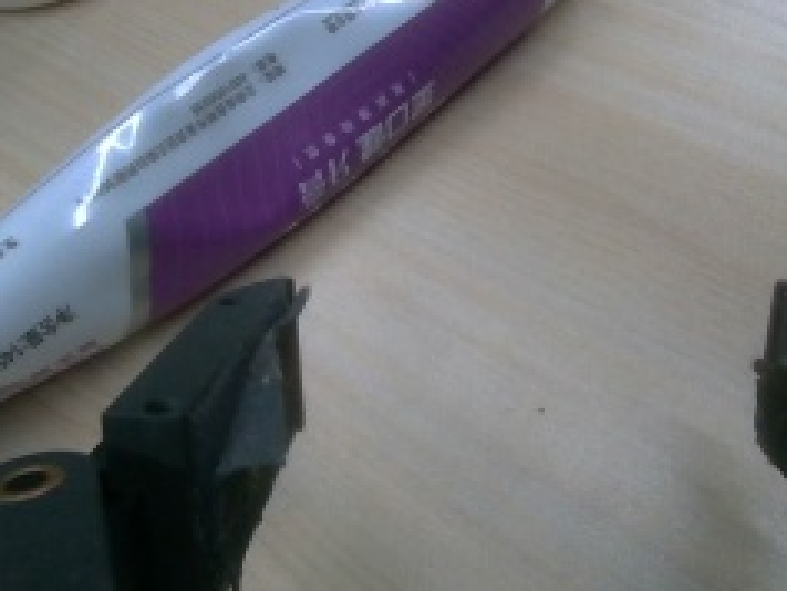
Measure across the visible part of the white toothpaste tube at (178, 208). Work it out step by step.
Actual size: about 3.4 cm
Opposite edges: (116, 122), (227, 275)
Apparent size = sqrt((227 - 116)^2 + (275 - 122)^2) = 189 px
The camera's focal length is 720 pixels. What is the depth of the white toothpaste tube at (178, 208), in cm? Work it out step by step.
Depth = focal length * actual size / apparent size = 720 * 3.4 / 189 = 13.0 cm
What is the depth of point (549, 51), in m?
0.174
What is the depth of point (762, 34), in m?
0.171
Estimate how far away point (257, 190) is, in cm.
13.6
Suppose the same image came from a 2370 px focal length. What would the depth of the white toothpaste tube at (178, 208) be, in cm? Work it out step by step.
Depth = focal length * actual size / apparent size = 2370 * 3.4 / 189 = 42.6 cm
